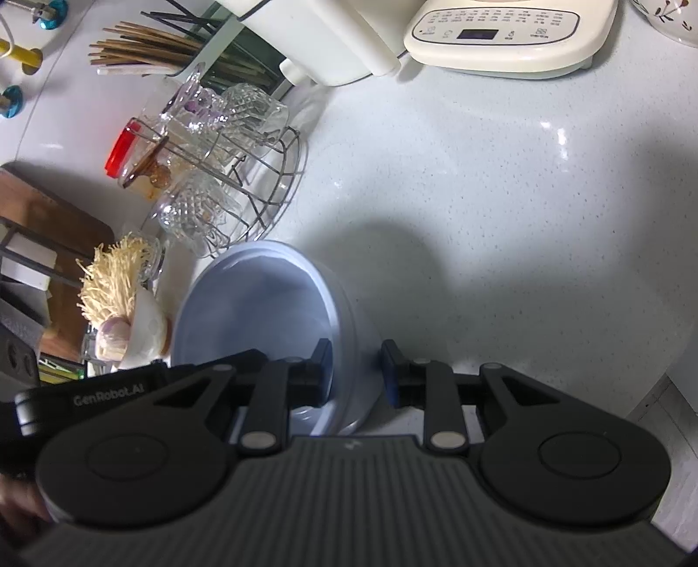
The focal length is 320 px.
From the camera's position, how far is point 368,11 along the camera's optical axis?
0.208 m

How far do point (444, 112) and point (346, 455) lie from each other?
0.746ft

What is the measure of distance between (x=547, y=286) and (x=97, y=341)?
449 millimetres

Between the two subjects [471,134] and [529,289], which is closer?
[529,289]

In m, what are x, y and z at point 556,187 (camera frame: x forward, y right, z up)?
(0.145, 0.109, 0.043)

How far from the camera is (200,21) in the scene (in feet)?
1.008

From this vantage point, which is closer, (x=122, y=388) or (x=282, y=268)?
(x=122, y=388)

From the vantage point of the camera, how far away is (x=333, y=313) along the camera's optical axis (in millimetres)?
115

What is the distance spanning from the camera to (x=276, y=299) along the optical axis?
180 millimetres

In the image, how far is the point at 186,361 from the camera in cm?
15.4

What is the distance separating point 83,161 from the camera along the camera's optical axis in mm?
375

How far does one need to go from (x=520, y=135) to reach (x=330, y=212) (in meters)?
0.150

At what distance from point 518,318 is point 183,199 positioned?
0.851ft

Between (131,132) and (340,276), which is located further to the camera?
(131,132)

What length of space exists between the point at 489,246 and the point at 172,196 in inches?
9.71

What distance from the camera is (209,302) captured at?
0.542 ft

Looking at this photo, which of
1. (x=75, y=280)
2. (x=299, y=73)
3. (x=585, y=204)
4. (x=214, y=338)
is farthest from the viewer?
(x=75, y=280)

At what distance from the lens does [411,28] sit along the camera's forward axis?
21.6 centimetres

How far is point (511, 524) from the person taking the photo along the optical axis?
1.32 inches

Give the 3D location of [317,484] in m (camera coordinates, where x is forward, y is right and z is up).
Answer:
(0.045, -0.006, -0.036)

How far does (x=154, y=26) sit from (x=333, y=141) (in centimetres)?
33.2

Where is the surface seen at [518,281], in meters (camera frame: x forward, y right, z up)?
(0.146, 0.082, -0.007)

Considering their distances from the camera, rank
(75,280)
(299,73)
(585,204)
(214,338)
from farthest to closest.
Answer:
1. (75,280)
2. (299,73)
3. (214,338)
4. (585,204)
